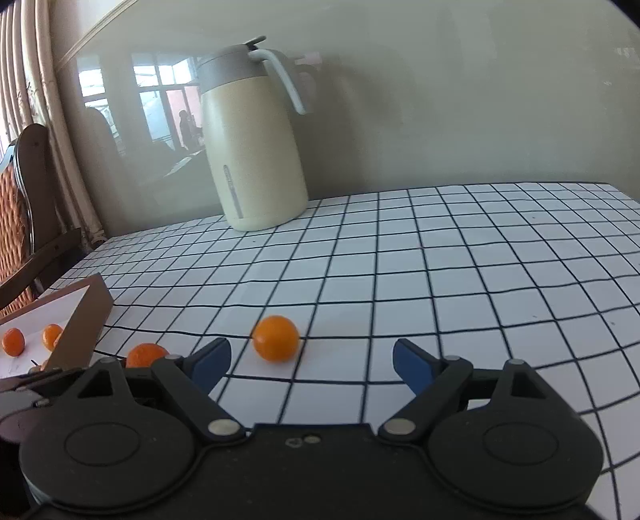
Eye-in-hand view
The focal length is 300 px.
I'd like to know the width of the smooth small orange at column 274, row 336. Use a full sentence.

To fit around the smooth small orange at column 274, row 336, the fingers should spread 3.2 cm.

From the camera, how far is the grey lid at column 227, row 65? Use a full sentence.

The distance between the lens and the grey lid at column 227, row 65 is 31.4 cm.

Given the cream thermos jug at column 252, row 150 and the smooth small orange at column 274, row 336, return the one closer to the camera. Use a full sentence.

Of the two, the cream thermos jug at column 252, row 150 and the smooth small orange at column 274, row 336, the one nearest the camera is the smooth small orange.

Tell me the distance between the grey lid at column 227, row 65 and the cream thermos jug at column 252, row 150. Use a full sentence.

Taking depth into account, the grey lid at column 227, row 65 and the cream thermos jug at column 252, row 150 are 12.8 cm apart.

